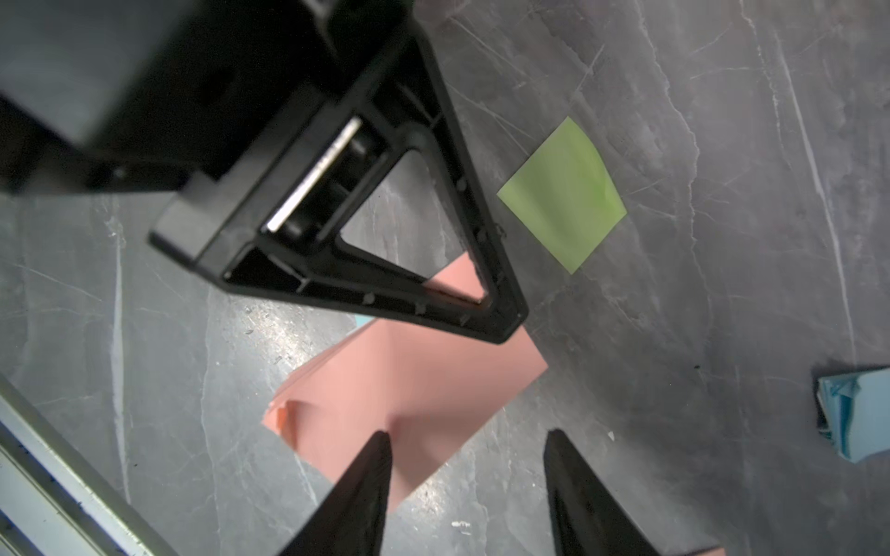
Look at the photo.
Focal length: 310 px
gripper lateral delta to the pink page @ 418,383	left by 14 mm
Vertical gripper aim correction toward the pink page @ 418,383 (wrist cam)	up
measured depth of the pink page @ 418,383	100 mm
